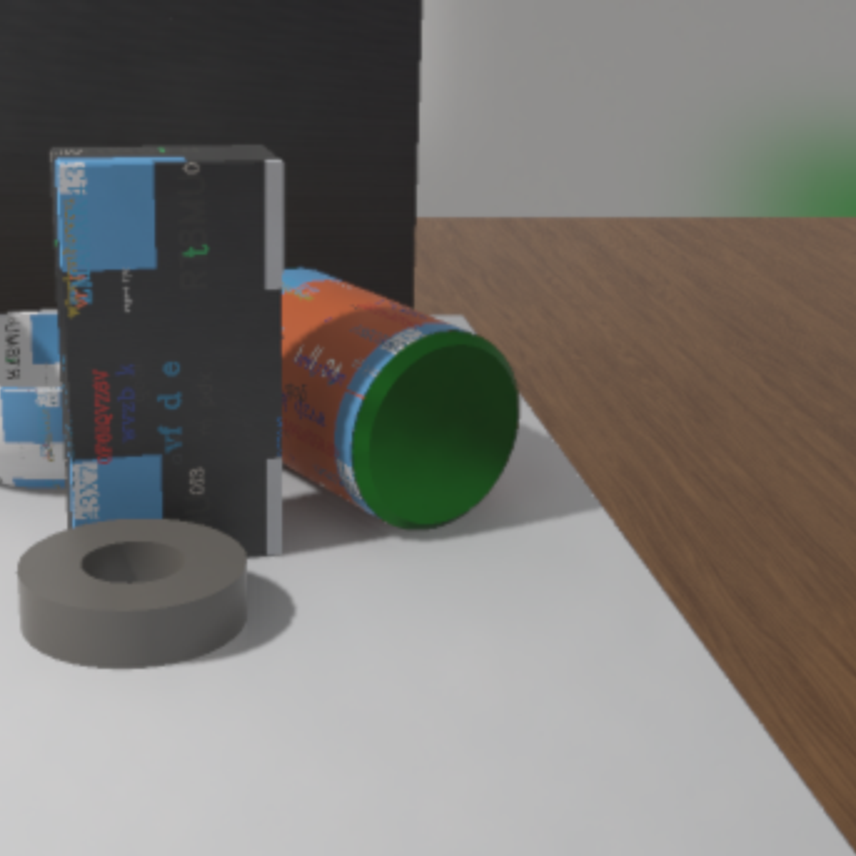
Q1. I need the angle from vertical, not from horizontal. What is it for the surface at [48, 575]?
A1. 90 deg

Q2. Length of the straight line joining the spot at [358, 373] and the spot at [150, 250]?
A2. 9 centimetres

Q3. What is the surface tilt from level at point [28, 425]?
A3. 80 deg

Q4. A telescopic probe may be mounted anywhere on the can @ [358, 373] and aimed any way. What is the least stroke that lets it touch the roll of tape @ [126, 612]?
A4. 5 centimetres

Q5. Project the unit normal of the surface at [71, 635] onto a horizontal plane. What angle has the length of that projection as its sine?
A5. 90 deg

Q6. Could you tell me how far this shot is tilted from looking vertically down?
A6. 71 deg

